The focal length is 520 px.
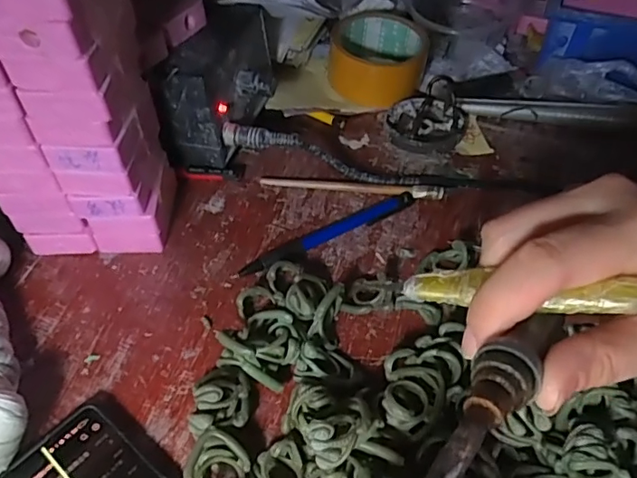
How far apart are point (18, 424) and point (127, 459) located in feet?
0.178

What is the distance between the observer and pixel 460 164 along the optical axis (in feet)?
1.408

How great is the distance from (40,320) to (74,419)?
83 millimetres

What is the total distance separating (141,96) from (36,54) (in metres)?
0.081

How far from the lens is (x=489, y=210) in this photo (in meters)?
0.400

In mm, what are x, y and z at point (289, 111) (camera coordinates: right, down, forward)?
(-26, -110, 454)

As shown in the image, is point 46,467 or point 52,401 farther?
point 52,401

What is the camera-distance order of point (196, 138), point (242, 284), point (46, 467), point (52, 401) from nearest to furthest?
1. point (46, 467)
2. point (52, 401)
3. point (242, 284)
4. point (196, 138)

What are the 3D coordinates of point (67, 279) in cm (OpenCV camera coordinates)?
(-16.7, 2.7, 34.8)

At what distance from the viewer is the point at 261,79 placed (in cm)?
39.9

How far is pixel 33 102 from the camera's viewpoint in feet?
0.892

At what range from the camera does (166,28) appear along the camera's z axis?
366mm

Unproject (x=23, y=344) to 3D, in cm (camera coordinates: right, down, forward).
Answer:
(-17.7, 6.3, 31.4)

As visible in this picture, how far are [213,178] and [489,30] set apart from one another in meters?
0.343

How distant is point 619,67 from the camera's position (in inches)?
17.55

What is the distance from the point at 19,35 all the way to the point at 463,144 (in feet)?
1.095

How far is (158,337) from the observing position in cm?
31.9

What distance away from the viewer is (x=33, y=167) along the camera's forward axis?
0.305m

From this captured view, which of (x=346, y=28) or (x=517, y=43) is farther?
(x=517, y=43)

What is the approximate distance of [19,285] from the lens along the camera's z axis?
343 millimetres

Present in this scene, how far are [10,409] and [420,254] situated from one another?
25.7 centimetres

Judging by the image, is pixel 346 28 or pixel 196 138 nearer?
pixel 196 138

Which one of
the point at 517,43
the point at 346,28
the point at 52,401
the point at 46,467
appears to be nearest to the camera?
the point at 46,467
